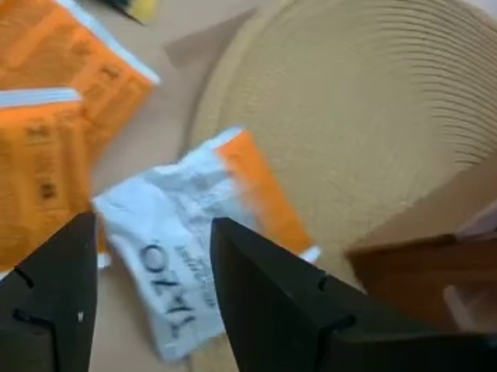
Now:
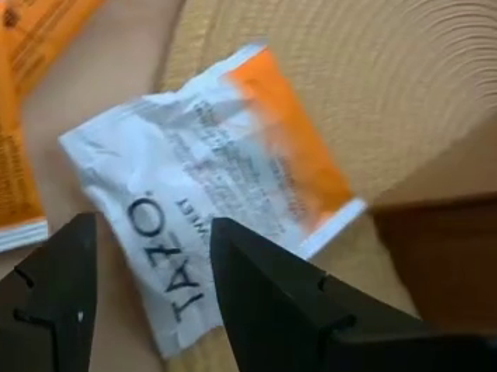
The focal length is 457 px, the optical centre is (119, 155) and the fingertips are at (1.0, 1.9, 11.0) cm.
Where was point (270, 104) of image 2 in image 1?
[247, 173]
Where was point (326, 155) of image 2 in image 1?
[291, 212]
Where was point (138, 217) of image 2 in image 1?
[148, 258]
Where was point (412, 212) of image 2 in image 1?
[377, 254]
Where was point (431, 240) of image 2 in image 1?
[392, 275]
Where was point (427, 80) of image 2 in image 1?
[394, 151]
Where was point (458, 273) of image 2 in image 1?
[414, 300]
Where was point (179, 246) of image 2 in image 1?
[177, 280]
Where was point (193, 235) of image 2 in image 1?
[187, 272]
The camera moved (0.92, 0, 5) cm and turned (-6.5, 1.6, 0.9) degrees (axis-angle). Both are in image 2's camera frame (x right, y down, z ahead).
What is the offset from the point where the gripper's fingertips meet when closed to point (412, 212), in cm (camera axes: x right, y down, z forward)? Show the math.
Match in image 1: (377, 254)
Lens distortion: small
Corrected for the turn = (377, 254) rotated by (6.5, -1.6, -0.9) degrees = (357, 196)
Parallax in x = 357 - 412 = -55 px
Pixels from centre = 357 - 119 = 238 px
Depth = (focal length × move right - pixels from centre × move ahead) / parallax = (457 × 0.92 - 238 × 5) / (-55) = (420.44 - 1190) / (-55) = -769.56 / (-55) = 14.0 cm
Right of the camera = (x - centre x) × depth / focal length = (412 - 119) × 14.0 / 457 = 9.0 cm
Down from the camera = (y - centre y) × depth / focal length = (212 - 155) × 14.0 / 457 = 1.7 cm
Offset = (right, down, depth) - fingertips = (9.0, 1.7, 14.0) - (1.0, 1.9, 11.0) = (8.0, -0.2, 3.0) cm
Between the fingers? no
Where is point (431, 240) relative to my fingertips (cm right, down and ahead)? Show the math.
Match in image 1: (392, 275)
Lens distortion: small
Corrected for the turn = (392, 275) rotated by (6.5, -1.6, -0.9) degrees = (371, 216)
Parallax in x = 371 - 431 = -60 px
Pixels from centre = 371 - 119 = 252 px
Depth = (focal length × move right - pixels from centre × move ahead) / parallax = (457 × 0.92 - 252 × 5) / (-60) = (420.44 - 1260) / (-60) = -839.56 / (-60) = 14.0 cm
Right of the camera = (x - centre x) × depth / focal length = (431 - 119) × 14.0 / 457 = 9.6 cm
Down from the camera = (y - centre y) × depth / focal length = (240 - 155) × 14.0 / 457 = 2.6 cm
Offset = (right, down, depth) - fingertips = (9.6, 2.6, 14.0) - (1.0, 1.9, 11.0) = (8.6, 0.7, 3.0) cm
Between the fingers? no
